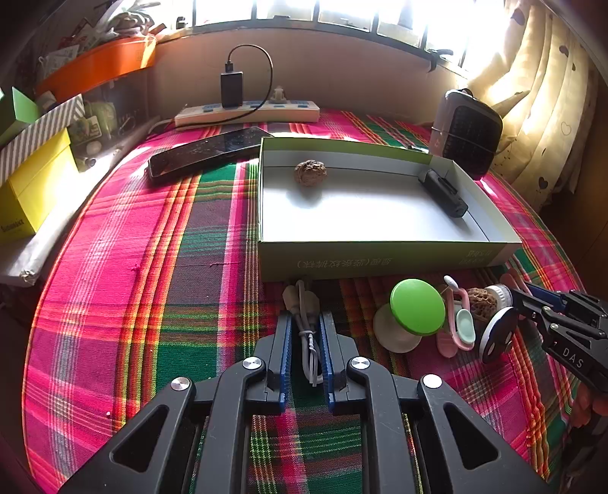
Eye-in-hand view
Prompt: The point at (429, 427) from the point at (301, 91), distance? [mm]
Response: 586 millimetres

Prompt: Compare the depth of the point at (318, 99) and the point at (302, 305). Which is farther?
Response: the point at (318, 99)

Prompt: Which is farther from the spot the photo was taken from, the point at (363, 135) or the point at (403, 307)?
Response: the point at (363, 135)

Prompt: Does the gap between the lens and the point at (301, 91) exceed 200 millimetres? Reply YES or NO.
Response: YES

